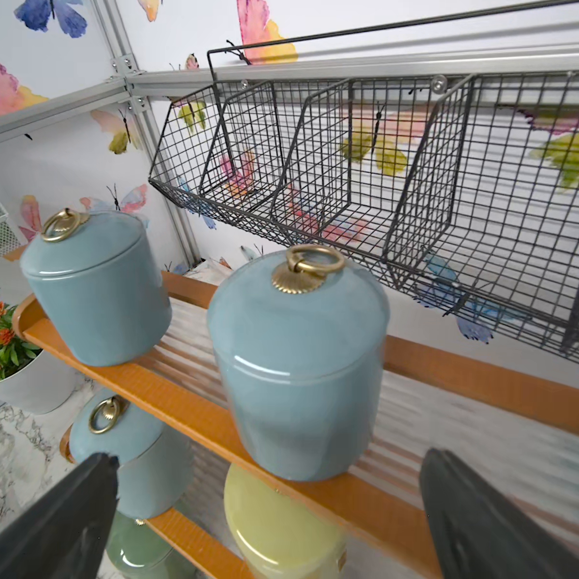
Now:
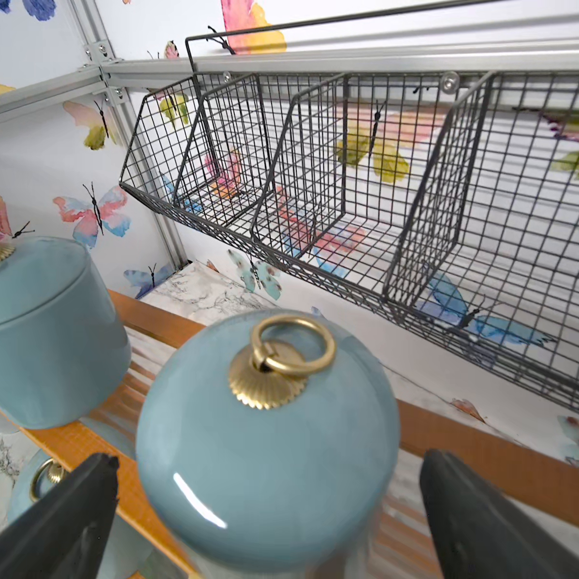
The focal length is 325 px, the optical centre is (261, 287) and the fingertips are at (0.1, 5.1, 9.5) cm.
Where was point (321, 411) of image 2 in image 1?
[335, 296]
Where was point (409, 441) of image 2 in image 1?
[405, 364]
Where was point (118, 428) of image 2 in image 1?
[162, 372]
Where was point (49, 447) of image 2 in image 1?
[110, 380]
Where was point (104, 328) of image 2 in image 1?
[152, 290]
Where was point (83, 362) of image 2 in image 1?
[138, 312]
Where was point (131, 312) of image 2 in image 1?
[168, 284]
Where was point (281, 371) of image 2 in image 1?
[308, 270]
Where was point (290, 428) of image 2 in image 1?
[314, 306]
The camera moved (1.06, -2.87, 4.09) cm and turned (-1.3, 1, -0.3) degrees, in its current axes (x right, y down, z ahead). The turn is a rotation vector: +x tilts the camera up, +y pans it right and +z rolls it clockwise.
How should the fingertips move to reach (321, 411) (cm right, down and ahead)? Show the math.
Same point in image 1: (335, 296)
Lens distortion: small
Corrected for the turn = (335, 296) rotated by (1.3, -1, 0.3) degrees = (329, 289)
Disparity in y = 289 − 411 = -122 px
Pixels from centre = 289 − 287 = 2 px
Depth = (focal length × move down − pixels from centre × move ahead) / disparity = (325 × (-2.87) − 2 × 4.09) / (-122) = (-932.75 − 8.18) / (-122) = -940.93 / (-122) = 7.7 cm
Right of the camera ≈ 1.4 cm
Down from the camera ≈ 2.7 cm
From the fingertips = (right, down, depth) − fingertips = (1.4, 2.7, 7.7) − (0.1, 5.1, 9.5) = (1.3, -2.4, -1.8) cm
Is that point where the fingertips would close? no
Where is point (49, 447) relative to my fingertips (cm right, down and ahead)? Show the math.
Same point in image 1: (110, 380)
Lens distortion: small
Corrected for the turn = (110, 380) rotated by (1.3, -1, 0.3) degrees = (104, 372)
Disparity in y = 372 − 447 = -75 px
Pixels from centre = 372 − 287 = 85 px
Depth = (focal length × move down − pixels from centre × move ahead) / disparity = (325 × (-2.87) − 85 × 4.09) / (-75) = (-932.75 − 347.65) / (-75) = -1280.4 / (-75) = 17.1 cm
Right of the camera ≈ -11.2 cm
Down from the camera ≈ 7.9 cm
From the fingertips = (right, down, depth) − fingertips = (-11.2, 7.9, 17.1) − (0.1, 5.1, 9.5) = (-11.3, 2.8, 7.6) cm
Is that point where the fingertips would close? no
